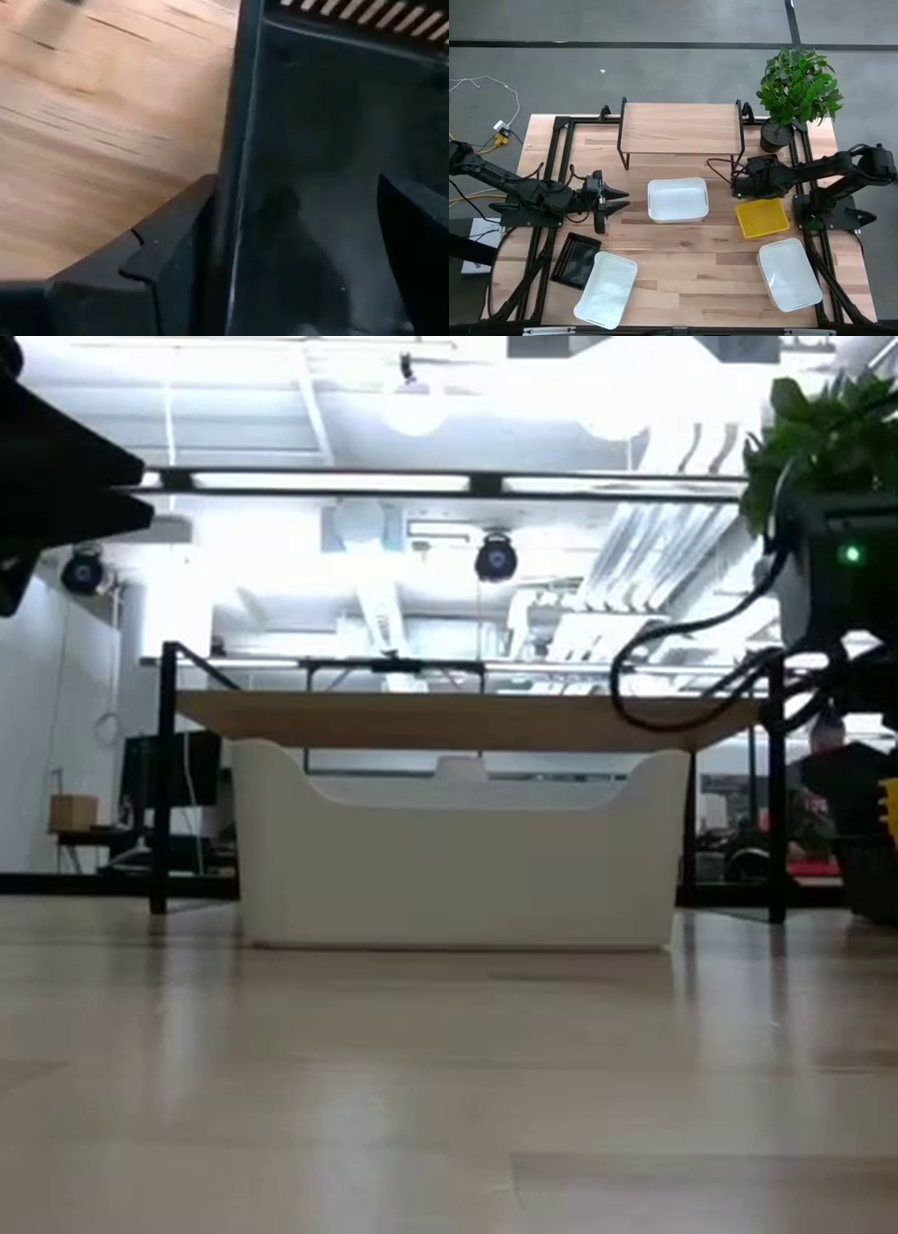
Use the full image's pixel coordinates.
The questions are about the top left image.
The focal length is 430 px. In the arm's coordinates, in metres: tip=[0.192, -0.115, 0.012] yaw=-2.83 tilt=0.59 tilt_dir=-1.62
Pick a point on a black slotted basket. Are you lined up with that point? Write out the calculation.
Black slotted basket: at (363, 130)
Going straight down, the gripper lands at: (285, 193)
Offset right in the image ≈ 0.027 m
Offset up in the image ≈ 0.021 m
Image right, in the arm's axes = (cos(yaw), sin(yaw)) = (cos(-2.83), sin(-2.83)) = (-0.952, -0.307)
Image up, in the arm's axes = (-sin(yaw), cos(yaw)) = (0.307, -0.952)
Move = offset right · image right + offset up · image up = 0.027 · (-0.952, -0.307) + 0.021 · (0.307, -0.952) = (-0.019, -0.028) m
New position = tip + move = (0.192, -0.115) + (-0.019, -0.028) = (0.173, -0.143) m
Distance to move = √((-0.019)² + (-0.028)²) = 0.034 m
Lined up (within 0.02 m)? 0.034 ≥ 0.02, so no
